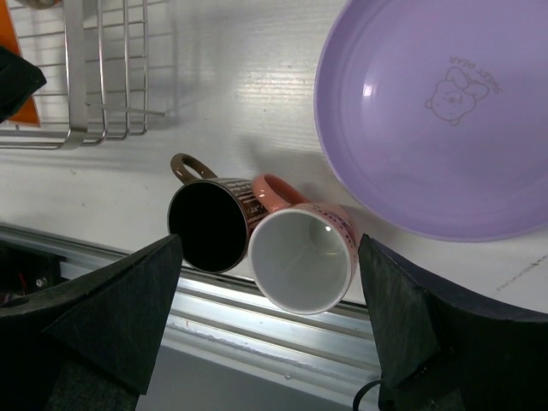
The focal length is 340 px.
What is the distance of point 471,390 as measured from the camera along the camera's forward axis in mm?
64

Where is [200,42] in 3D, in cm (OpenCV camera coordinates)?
(-7.4, -15.0, 31.0)

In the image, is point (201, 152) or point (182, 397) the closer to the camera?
point (201, 152)

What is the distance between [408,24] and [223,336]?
0.33 metres

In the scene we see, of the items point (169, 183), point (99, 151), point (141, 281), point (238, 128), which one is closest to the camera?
point (141, 281)

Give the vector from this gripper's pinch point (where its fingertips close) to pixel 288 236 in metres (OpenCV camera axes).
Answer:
(0.011, 0.005, 0.092)

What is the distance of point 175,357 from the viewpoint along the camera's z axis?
1.254ft

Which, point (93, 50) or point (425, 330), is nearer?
point (425, 330)

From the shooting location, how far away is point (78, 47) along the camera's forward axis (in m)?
0.23

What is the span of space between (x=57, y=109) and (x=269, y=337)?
0.36 m

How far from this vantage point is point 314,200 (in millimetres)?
291

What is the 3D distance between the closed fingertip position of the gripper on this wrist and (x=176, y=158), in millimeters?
139

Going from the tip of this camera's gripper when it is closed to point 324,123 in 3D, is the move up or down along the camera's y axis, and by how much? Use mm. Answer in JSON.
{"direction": "up", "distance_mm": 81}

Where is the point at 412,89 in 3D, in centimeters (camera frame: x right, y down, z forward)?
(9.8, -8.5, 24.8)

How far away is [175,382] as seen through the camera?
38.8 cm

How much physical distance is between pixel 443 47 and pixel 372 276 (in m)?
0.19

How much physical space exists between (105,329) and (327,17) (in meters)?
0.27

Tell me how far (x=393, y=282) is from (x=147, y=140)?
0.32 metres

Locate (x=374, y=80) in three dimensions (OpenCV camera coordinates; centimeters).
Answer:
(7.2, -9.4, 25.7)

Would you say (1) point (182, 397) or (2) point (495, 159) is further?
(1) point (182, 397)

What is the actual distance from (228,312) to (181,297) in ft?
0.20

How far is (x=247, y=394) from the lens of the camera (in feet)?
1.14

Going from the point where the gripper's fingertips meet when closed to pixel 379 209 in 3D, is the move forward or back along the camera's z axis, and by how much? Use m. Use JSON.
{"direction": "forward", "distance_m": 0.107}

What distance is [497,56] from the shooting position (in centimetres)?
22.5

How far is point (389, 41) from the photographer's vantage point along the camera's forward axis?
24.9cm

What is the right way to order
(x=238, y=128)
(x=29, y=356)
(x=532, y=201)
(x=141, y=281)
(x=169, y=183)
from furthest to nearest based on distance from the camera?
(x=169, y=183), (x=238, y=128), (x=532, y=201), (x=141, y=281), (x=29, y=356)

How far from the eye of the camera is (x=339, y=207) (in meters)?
0.27
